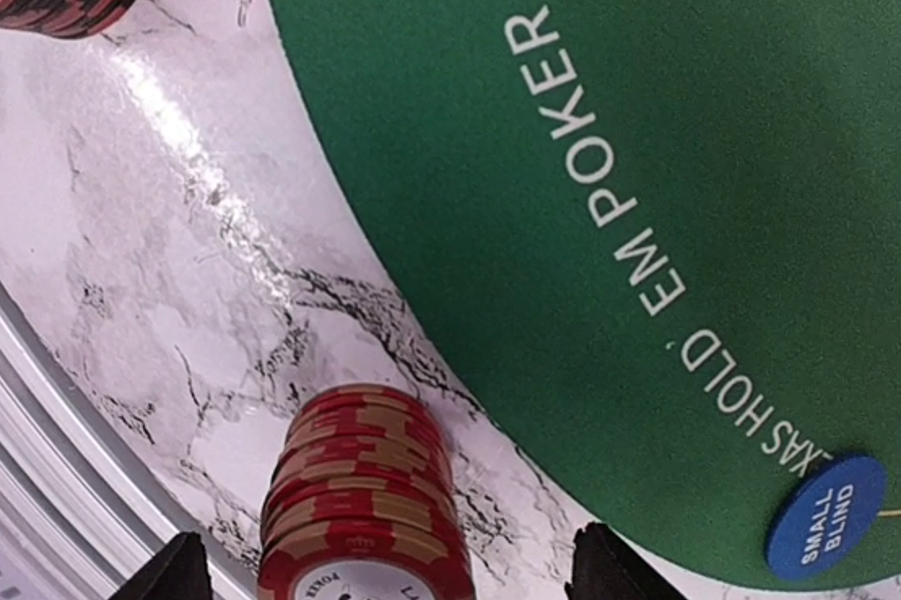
- I need the approach-axis distance from the fingertips to the blue disc seen at column 823, row 514.
Options: 67 mm | 36 mm | 19 mm
- 19 mm
- For alignment with the blue disc seen at column 823, row 514, is a left correction of the hand required?
Options: Yes | No
- No
